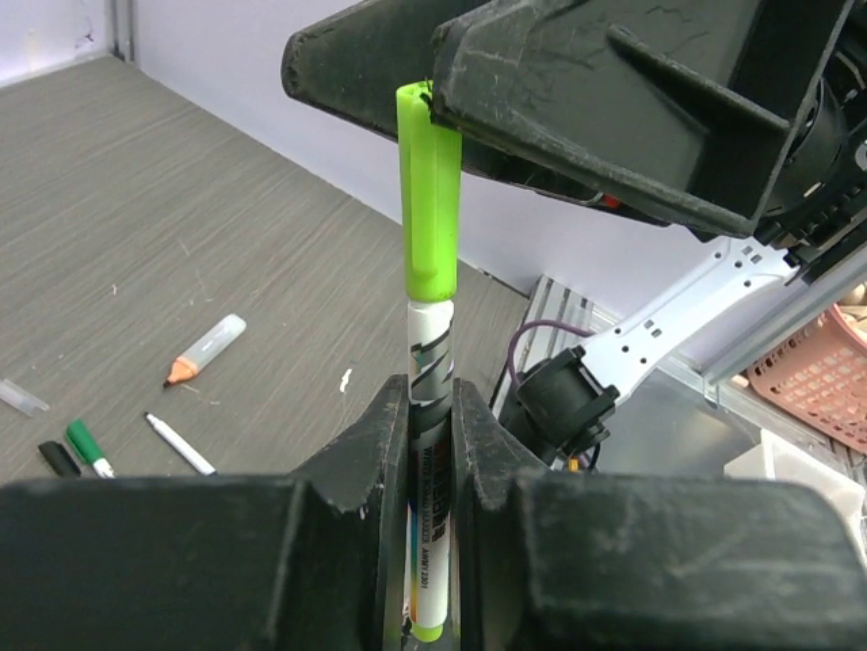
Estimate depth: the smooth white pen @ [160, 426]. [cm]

45.5

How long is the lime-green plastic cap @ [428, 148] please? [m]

0.041

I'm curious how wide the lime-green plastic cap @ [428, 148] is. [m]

0.011

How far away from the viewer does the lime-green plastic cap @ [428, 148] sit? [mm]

94

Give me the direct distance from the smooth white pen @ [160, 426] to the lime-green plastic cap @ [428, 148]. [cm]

44.6

